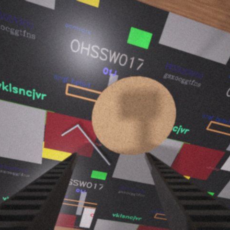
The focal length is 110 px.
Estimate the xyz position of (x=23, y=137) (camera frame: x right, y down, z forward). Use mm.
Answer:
(-120, 30, 145)

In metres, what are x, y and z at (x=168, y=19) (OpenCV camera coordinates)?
(0.051, -0.092, 0.113)

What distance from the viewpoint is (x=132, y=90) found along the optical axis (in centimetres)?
12.9

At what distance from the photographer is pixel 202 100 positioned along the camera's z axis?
143 mm

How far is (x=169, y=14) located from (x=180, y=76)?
2.36 inches

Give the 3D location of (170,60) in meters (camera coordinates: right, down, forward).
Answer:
(0.059, -0.059, 0.125)

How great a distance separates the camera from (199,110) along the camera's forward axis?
14.7cm

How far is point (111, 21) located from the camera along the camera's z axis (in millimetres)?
110

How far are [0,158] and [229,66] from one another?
12.12 inches

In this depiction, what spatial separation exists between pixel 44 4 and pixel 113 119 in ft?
0.42

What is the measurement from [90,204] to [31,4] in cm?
27.1

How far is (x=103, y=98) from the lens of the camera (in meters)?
0.13

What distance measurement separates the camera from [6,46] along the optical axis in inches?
4.37

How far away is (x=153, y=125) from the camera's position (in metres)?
0.15

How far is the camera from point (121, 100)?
0.434ft

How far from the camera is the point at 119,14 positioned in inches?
4.29
